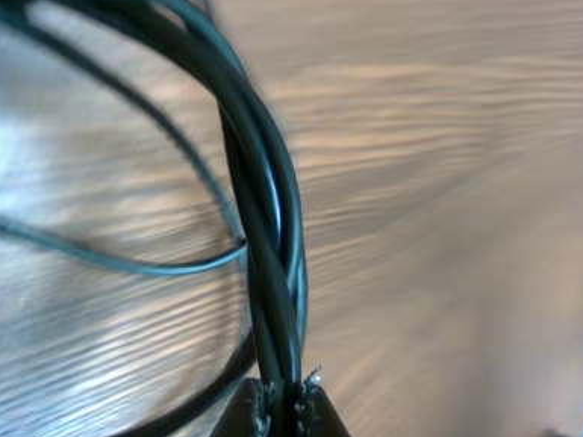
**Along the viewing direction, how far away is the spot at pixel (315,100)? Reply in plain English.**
It's 9.6 inches away.

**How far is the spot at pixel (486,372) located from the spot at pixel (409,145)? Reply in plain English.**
My estimate is 8.1 inches.

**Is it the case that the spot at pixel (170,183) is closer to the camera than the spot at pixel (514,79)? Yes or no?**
yes

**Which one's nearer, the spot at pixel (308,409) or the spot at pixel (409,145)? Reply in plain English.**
The spot at pixel (308,409) sits closer.

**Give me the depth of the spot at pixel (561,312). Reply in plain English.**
Estimated at 18.8 inches.

